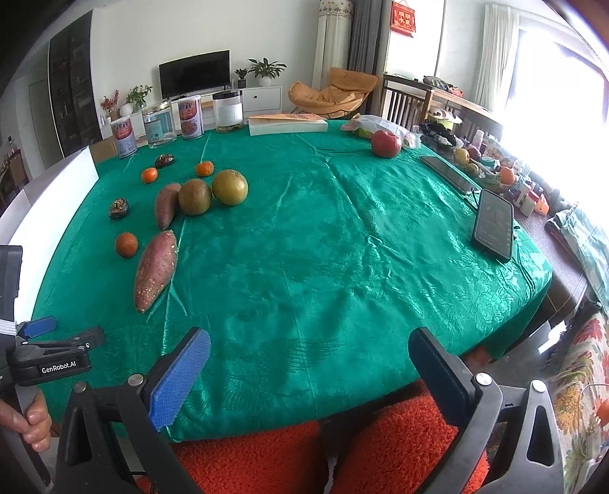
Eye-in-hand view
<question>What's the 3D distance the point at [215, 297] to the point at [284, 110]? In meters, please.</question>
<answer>2.956 m</answer>
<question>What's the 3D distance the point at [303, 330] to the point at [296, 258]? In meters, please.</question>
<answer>0.083 m</answer>
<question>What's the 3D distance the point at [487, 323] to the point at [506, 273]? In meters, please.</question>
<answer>0.113 m</answer>
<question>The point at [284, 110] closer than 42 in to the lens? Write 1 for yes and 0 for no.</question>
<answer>0</answer>
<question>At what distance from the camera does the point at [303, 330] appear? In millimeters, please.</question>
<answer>191 mm</answer>
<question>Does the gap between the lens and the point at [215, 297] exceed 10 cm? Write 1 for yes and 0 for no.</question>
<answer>1</answer>
